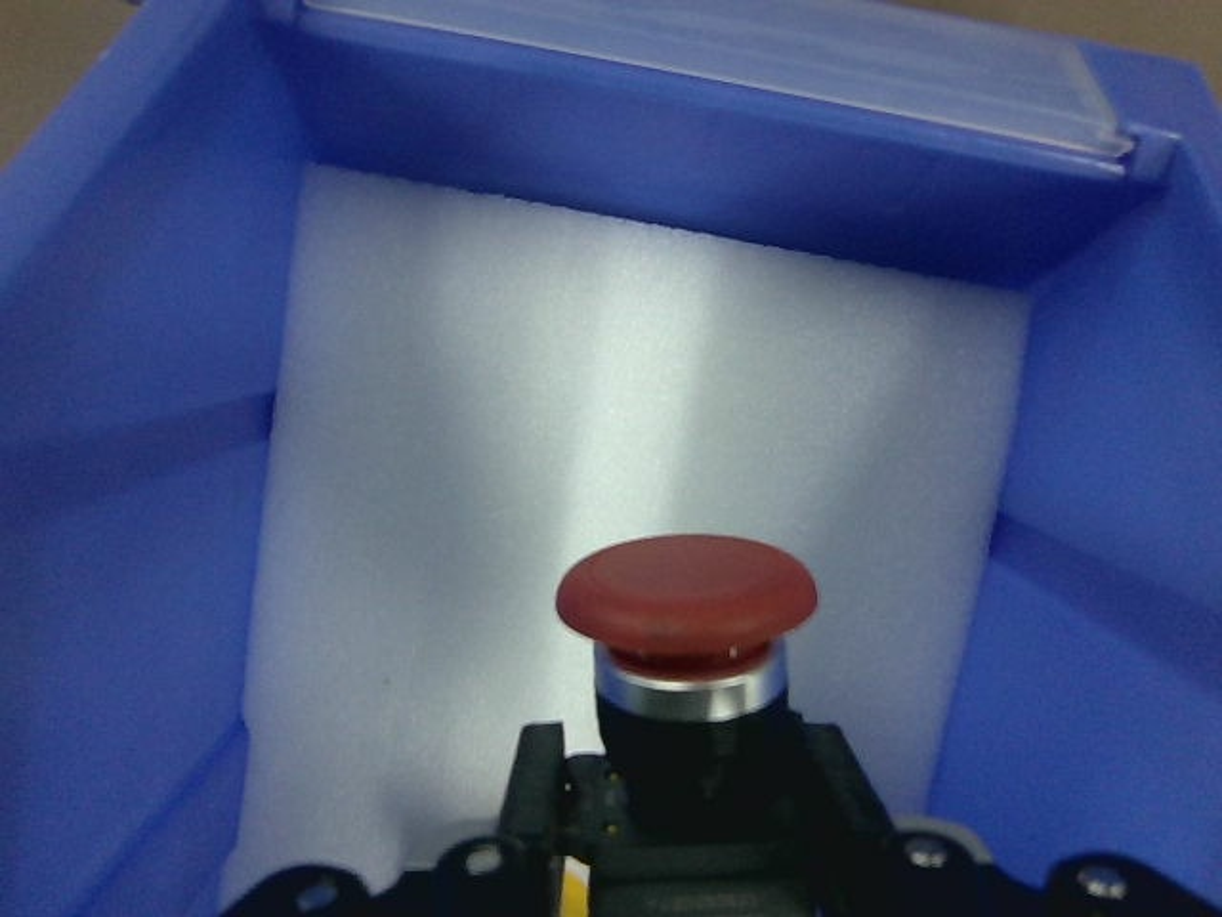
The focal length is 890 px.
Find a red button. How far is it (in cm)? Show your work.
Position in the image: (688, 608)
Endpoints: (556, 607), (816, 607)
Apparent span = 816 - 556 = 260 px
Actual span ≈ 4.0 cm
Depth = focal length · actual span / apparent span = 890 · 4.0 / 260 = 13.7 cm
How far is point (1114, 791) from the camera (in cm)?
16.2
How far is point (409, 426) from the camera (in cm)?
21.2
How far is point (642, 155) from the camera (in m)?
0.18
